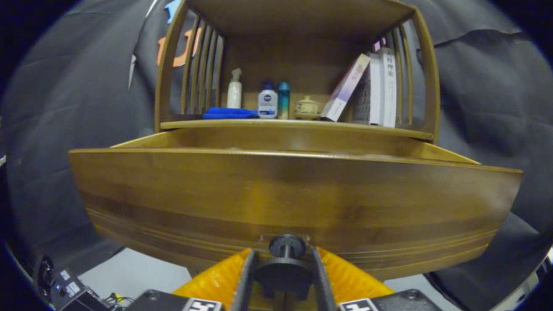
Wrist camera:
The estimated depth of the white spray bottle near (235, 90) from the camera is 61.0 cm.
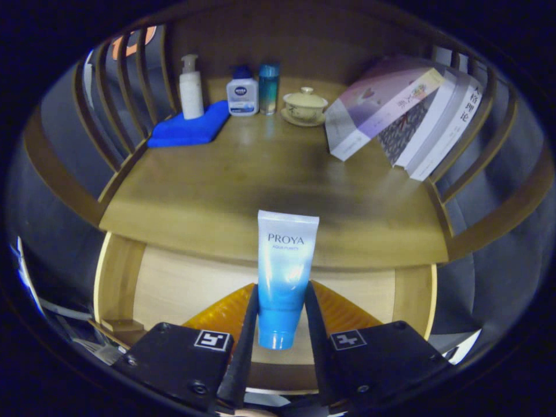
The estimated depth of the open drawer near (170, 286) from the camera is 24.9 cm.
